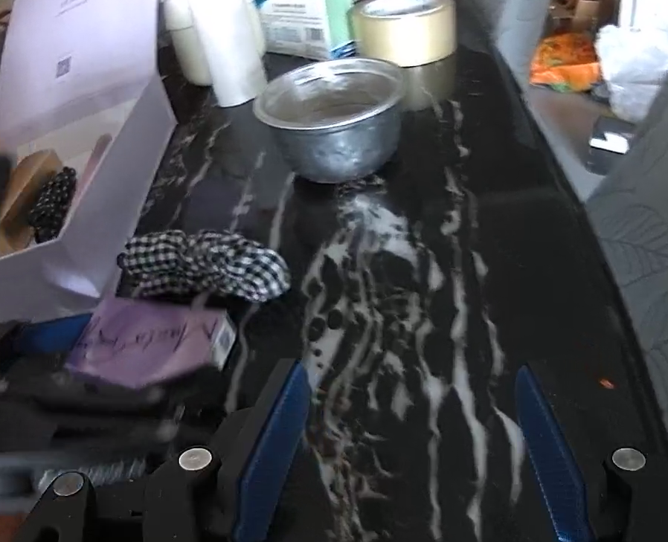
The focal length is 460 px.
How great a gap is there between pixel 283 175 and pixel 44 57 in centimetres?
33.1

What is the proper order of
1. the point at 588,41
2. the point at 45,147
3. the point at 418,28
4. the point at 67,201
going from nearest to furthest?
the point at 67,201 < the point at 418,28 < the point at 45,147 < the point at 588,41

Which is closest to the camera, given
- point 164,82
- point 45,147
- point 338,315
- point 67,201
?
point 338,315

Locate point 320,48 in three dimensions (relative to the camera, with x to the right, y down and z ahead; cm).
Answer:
(-2.1, -22.6, 43.1)

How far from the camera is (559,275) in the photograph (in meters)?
0.208

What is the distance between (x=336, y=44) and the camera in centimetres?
42.5

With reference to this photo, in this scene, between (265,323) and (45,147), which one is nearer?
(265,323)

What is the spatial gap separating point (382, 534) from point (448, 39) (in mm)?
412

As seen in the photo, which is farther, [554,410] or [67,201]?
[67,201]

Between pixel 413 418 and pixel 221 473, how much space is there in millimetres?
118

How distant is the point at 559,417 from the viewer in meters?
0.082

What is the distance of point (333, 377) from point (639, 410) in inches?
5.27

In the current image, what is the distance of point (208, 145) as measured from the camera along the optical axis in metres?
0.366

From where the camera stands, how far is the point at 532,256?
0.220 metres

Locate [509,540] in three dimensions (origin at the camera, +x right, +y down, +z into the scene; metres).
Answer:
(0.059, 0.099, 0.136)

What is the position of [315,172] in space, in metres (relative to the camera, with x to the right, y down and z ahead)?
(-0.012, -0.060, 0.277)

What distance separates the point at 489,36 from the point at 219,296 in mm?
396

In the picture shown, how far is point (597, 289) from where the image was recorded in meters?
0.197

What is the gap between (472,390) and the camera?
0.592 feet

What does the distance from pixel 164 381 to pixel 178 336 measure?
38 mm

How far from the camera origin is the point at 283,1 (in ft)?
1.373

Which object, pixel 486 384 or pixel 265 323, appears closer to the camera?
pixel 486 384

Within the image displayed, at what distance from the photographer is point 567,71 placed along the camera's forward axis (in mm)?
1515
